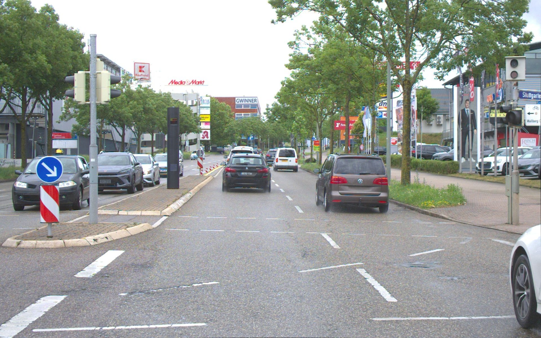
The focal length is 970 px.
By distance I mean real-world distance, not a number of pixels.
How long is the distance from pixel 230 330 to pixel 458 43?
82.1ft

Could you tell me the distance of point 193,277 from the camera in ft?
38.7

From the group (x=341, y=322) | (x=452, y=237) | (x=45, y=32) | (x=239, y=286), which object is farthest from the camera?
(x=45, y=32)

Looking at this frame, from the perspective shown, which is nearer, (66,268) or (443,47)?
(66,268)

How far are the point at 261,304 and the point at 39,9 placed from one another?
152ft

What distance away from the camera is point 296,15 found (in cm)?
3525

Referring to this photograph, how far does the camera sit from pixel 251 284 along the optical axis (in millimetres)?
11320

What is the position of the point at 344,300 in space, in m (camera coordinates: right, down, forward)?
(0.79, 1.41, 10.16)

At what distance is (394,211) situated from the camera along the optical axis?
25.8 meters

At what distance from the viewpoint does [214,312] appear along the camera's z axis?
9271 mm

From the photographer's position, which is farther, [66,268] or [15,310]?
[66,268]

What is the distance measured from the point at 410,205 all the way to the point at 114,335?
21.9 metres

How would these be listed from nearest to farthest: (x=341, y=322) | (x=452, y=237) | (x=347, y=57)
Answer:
1. (x=341, y=322)
2. (x=452, y=237)
3. (x=347, y=57)

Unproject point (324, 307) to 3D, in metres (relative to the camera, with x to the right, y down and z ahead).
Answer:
(0.56, 1.41, 9.63)

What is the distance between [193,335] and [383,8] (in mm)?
31286

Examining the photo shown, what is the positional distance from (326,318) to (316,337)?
3.28ft

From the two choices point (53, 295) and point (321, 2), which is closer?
point (53, 295)

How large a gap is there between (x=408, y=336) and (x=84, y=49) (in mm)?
62646

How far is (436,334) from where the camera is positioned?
8.26 m

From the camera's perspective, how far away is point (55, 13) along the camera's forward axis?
60.2 m

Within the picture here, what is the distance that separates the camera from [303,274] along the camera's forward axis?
12321mm

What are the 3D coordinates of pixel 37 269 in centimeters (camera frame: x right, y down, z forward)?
(-301, 134, 1258)

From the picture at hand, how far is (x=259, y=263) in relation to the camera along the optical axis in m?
13.5
